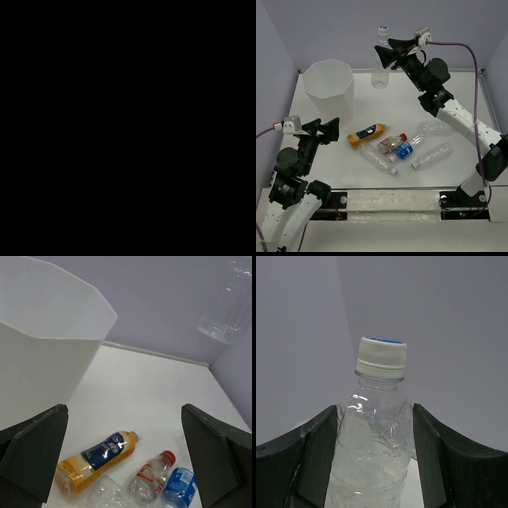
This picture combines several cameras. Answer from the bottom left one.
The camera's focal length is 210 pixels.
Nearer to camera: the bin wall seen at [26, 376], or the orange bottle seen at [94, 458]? That would be the bin wall.
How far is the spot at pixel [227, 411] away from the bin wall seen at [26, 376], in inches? Roughly 31.2 inches.
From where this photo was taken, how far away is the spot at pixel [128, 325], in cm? Its depth is about 78.0 centimetres.
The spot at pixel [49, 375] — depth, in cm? 26.5 centimetres, roughly.
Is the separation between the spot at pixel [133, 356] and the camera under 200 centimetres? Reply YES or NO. YES
